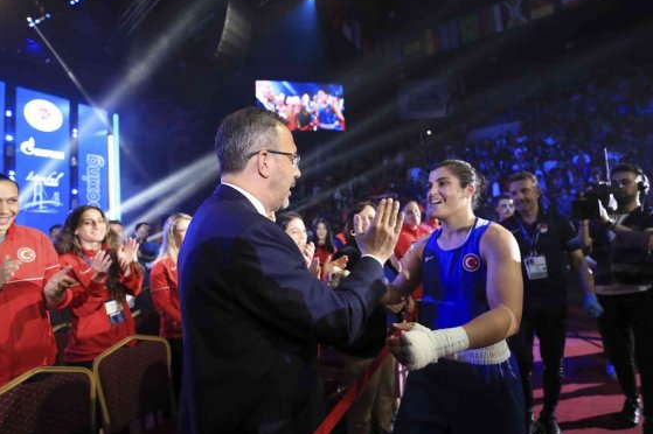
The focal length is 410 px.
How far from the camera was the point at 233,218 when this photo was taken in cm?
138

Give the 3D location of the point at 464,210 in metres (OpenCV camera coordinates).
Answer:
(0.80, -0.04, 2.35)

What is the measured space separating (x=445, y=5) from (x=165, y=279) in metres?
16.6

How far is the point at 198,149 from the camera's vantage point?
13.0 meters

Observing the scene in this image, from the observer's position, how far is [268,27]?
12037 millimetres

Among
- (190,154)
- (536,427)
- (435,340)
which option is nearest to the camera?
(435,340)

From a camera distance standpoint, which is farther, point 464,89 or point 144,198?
point 464,89

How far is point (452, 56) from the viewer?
18.3 meters

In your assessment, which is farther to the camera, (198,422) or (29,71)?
(29,71)

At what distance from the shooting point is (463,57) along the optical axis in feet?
59.4

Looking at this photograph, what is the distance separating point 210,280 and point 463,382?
1349 millimetres

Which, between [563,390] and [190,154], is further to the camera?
[190,154]

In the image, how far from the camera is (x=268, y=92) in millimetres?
14271

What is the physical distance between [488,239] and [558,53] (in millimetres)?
18270

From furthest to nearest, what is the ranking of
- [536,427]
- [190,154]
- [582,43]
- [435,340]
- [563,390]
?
[582,43] → [190,154] → [563,390] → [536,427] → [435,340]

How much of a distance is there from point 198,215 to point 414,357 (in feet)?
3.09

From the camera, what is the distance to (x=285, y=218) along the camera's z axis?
443 centimetres

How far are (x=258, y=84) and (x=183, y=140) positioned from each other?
325 cm

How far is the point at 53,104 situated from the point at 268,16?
6.13m

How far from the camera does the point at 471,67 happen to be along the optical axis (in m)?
18.3

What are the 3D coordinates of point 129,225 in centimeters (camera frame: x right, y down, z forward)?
(-624, 27, 1299)

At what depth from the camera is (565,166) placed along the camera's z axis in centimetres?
1338

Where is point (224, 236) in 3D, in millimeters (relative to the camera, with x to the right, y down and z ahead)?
(-334, 63, 1346)
